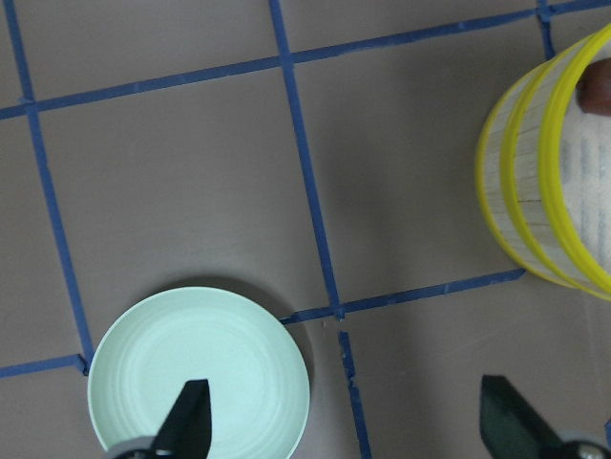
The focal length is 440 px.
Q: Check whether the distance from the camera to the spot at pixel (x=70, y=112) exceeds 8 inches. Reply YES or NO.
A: YES.
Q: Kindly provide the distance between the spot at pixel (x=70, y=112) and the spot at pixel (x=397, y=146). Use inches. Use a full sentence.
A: The straight-line distance between the spot at pixel (x=70, y=112) and the spot at pixel (x=397, y=146) is 12.2 inches.
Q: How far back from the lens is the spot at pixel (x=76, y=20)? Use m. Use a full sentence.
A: Along the camera's viewing axis, the spot at pixel (x=76, y=20) is 0.412 metres out.
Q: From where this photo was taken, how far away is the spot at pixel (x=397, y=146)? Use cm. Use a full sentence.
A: The distance from the camera to the spot at pixel (x=397, y=146) is 42.1 centimetres.
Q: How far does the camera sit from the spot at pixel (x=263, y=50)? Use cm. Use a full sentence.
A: From where the picture was taken, the spot at pixel (x=263, y=50) is about 41.6 centimetres away.
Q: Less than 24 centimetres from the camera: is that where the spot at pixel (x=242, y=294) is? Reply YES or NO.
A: NO.
